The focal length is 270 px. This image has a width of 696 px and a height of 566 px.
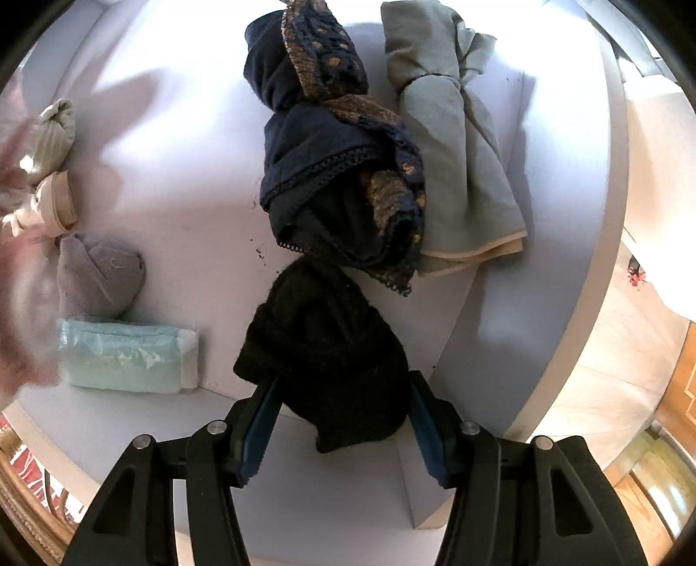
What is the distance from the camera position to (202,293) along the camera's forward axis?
13.2 cm

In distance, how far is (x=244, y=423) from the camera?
0.074 meters

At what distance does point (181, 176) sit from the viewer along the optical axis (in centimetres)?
11.4

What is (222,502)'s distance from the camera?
0.042 m

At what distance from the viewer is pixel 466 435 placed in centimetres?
6.7

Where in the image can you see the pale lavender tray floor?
[183,144]

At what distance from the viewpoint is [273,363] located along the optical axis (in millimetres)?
101

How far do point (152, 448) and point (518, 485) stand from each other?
0.362 ft

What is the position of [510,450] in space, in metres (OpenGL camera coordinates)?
(0.050, -0.047, -0.060)

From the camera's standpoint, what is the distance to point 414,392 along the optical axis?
3.75 inches

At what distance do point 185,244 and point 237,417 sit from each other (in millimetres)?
97

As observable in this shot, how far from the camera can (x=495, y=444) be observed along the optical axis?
0.199 feet

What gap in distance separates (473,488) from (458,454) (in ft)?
0.054

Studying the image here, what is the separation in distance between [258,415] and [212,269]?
0.275 feet

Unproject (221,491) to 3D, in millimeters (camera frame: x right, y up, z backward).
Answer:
(-30, -47, -46)
